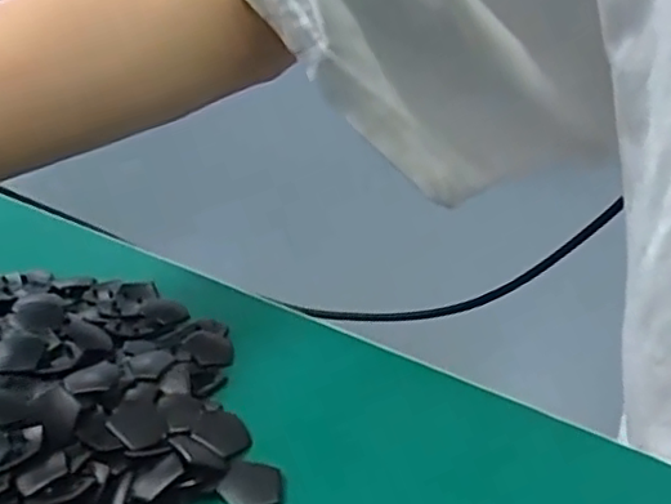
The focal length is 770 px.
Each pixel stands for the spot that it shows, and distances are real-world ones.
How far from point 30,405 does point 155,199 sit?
0.216m

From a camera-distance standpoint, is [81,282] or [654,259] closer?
[654,259]

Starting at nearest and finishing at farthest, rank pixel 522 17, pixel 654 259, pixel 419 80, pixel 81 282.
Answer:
pixel 654 259 → pixel 522 17 → pixel 419 80 → pixel 81 282

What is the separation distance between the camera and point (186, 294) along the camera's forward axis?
335 mm

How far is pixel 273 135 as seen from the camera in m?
0.447

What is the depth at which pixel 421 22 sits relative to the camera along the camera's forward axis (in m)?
0.277

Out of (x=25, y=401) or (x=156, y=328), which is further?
(x=156, y=328)

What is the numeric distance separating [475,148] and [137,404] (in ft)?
0.547

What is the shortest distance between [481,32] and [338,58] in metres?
0.057

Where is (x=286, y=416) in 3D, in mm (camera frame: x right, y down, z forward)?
(-17, 57, 265)

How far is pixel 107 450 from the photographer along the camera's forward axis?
0.242m

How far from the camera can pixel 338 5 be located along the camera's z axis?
0.281 metres

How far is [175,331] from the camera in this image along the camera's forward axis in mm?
303

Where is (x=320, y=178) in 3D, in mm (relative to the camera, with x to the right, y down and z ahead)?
(-9, -45, 471)

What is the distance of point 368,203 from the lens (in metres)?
0.485

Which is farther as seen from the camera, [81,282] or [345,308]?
[345,308]

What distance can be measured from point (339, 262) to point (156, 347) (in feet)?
0.727

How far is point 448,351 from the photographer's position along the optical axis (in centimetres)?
48.6

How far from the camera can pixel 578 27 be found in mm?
264

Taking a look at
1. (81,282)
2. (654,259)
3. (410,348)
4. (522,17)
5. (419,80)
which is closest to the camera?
(654,259)

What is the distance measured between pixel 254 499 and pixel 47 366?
0.098 metres

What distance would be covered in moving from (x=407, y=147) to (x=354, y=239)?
0.584 feet

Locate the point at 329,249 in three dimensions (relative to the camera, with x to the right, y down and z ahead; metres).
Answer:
(-0.004, -0.002, 0.497)
